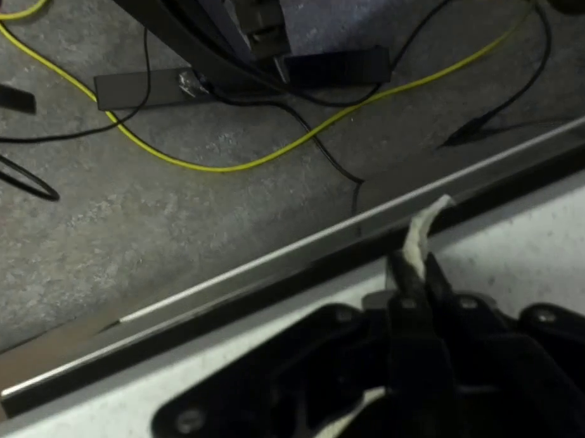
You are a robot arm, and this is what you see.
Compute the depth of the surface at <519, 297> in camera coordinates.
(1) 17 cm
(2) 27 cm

1

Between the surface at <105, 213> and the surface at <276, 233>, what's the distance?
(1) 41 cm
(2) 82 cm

1

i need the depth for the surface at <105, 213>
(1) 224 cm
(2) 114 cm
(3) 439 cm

2

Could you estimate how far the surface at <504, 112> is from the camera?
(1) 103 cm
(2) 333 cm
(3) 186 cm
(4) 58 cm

1

